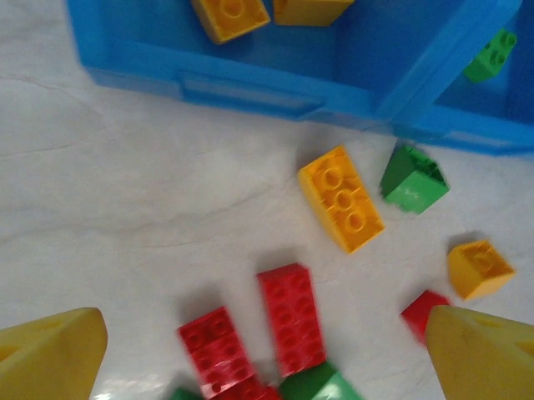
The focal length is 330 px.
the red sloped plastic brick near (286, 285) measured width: 3 centimetres.
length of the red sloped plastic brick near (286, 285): 7 centimetres.
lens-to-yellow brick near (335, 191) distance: 21 centimetres.
